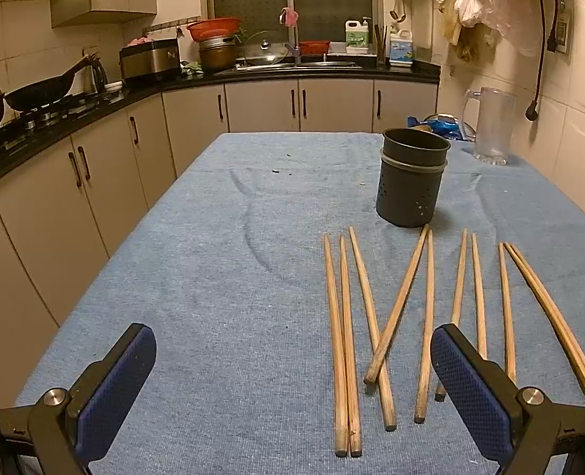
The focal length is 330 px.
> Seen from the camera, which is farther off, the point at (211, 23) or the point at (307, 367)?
the point at (211, 23)
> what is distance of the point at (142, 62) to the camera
~134.7 cm
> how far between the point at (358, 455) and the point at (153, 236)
~31.3 cm
